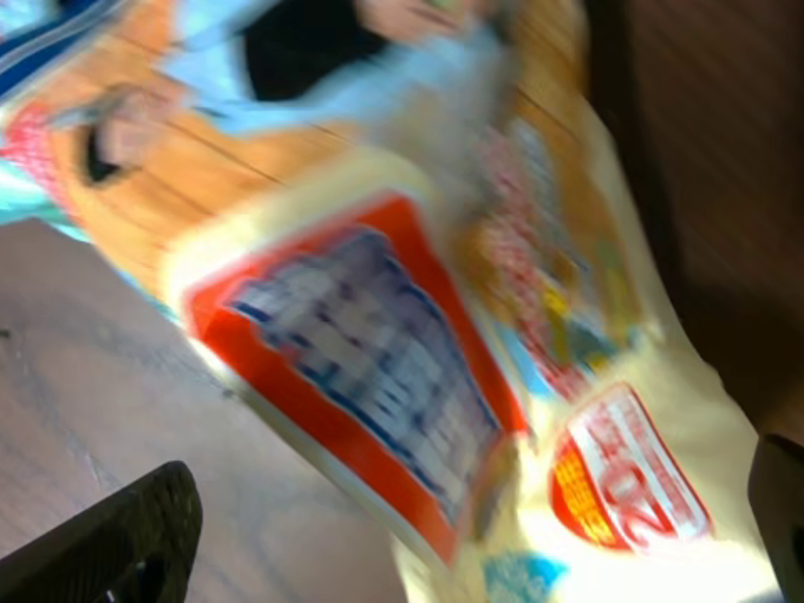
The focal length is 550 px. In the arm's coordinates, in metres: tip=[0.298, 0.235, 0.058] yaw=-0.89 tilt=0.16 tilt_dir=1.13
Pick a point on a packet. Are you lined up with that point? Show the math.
Packet: at (327, 161)
Spot straight below the gripper: (476, 352)
Gap right in the picture ≈ -0.024 m
Gap up in the picture ≈ 0.056 m
Picture right, in the arm's axes = (cos(yaw), sin(yaw)) = (cos(-0.89), sin(-0.89)) = (0.629, -0.777)
Picture up, in the arm's axes = (-sin(yaw), cos(yaw)) = (0.777, 0.629)
Move = gap right × picture right + gap up × picture up = -0.024 × (0.629, -0.777) + 0.056 × (0.777, 0.629) = (0.028, 0.054) m
Goal = tip + move = (0.298, 0.235) + (0.028, 0.054) = (0.326, 0.289) m
Distance to move = √(0.028² + 0.054²) = 0.061 m
Lined up (within 0.02 m)? 0.061 ≥ 0.02, so no
